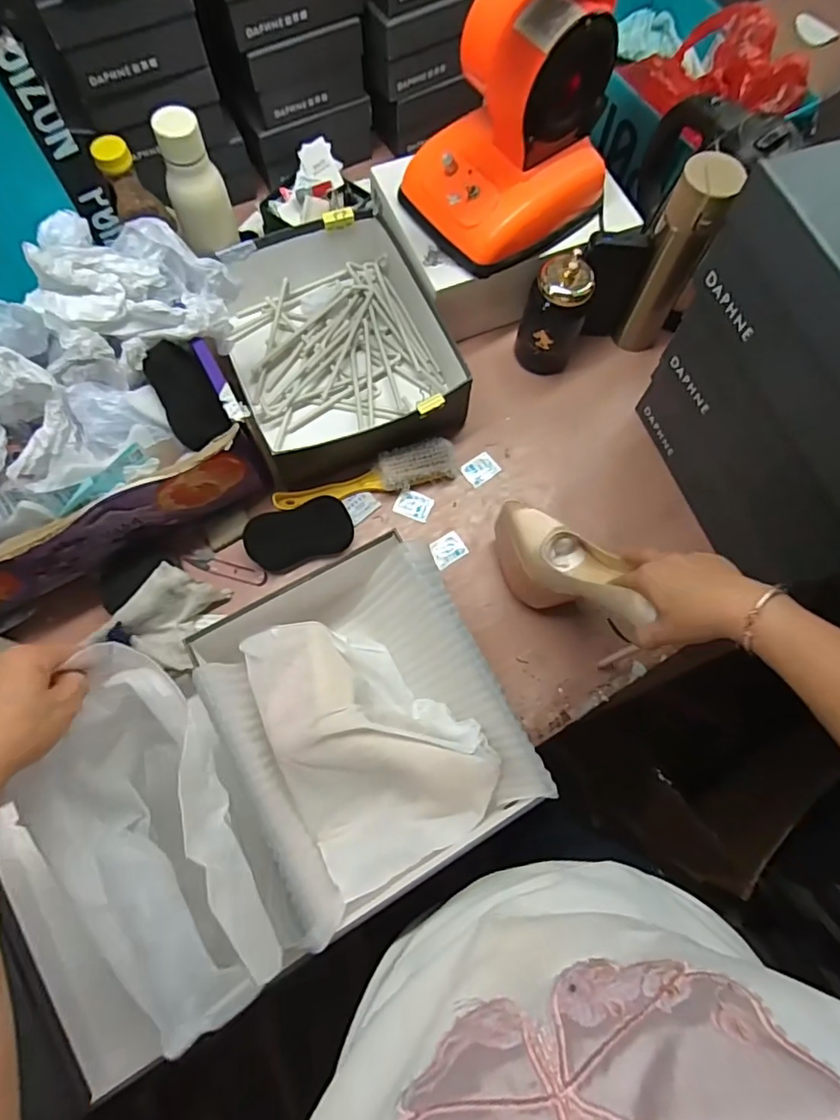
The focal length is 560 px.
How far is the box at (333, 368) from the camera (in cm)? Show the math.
Edge pixels: (286, 234), (373, 462)
True span across the view: about 31.9 cm
Span in the image = sqrt((373 - 286)^2 + (462 - 234)^2) = 244 px
Depth = focal length * true span / span in the image = 560 * 31.9 / 244 = 73.2 cm
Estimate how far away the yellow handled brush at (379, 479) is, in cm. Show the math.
Edge pixels: (272, 501), (455, 456)
True span across the view: about 23.5 cm
Span in the image = sqrt((455 - 272)^2 + (501 - 456)^2) = 188 px
Depth = focal length * true span / span in the image = 560 * 23.5 / 188 = 70.0 cm
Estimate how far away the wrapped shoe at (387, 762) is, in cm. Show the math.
Edge pixels: (279, 626), (405, 872)
True span across the view: about 28.2 cm
Span in the image = sqrt((405 - 279)^2 + (872 - 626)^2) = 276 px
Depth = focal length * true span / span in the image = 560 * 28.2 / 276 = 57.2 cm
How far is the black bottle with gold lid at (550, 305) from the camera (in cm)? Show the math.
Edge pixels: (575, 250), (535, 374)
True span across the view: about 16.6 cm
Span in the image = sqrt((575 - 535)^2 + (374 - 250)^2) = 130 px
Depth = focal length * true span / span in the image = 560 * 16.6 / 130 = 71.5 cm
